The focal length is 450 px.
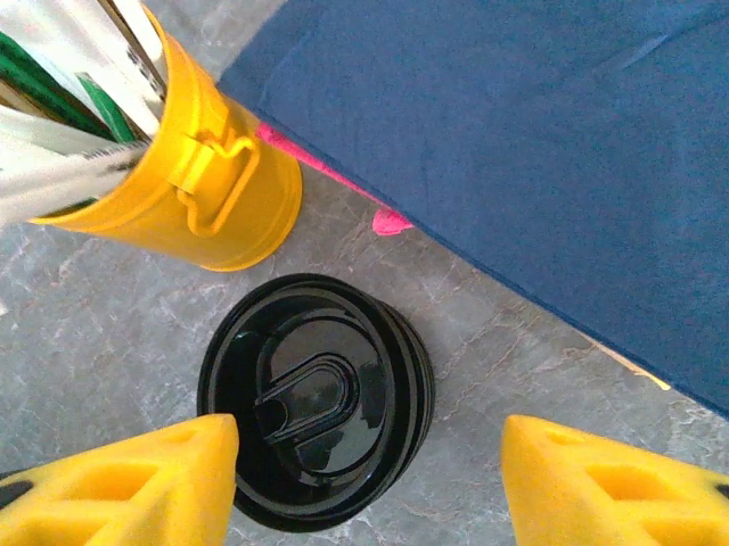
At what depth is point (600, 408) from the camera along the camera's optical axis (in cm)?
20.4

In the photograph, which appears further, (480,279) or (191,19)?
(191,19)

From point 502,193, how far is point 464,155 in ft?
0.069

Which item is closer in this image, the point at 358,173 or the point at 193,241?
the point at 358,173

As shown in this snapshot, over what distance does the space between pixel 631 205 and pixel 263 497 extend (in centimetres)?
16.8

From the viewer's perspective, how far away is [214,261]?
23.7 cm

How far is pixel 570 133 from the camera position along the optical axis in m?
0.162

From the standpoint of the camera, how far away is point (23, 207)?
0.363ft

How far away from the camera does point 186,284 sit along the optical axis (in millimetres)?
270

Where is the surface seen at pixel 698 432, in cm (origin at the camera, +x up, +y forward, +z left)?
(-7.2, 19.3, -14.4)

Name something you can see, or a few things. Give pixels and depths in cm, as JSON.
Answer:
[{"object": "yellow cup", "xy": [216, 193], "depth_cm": 18.5}]

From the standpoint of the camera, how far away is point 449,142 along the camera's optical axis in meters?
0.170

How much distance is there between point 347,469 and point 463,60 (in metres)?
0.165

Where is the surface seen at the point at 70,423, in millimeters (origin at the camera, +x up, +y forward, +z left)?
(-97, 277, 188)

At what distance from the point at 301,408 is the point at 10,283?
25.7 cm

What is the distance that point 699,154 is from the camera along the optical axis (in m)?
0.149

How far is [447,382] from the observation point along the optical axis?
0.223 m

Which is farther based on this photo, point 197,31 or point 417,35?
point 197,31
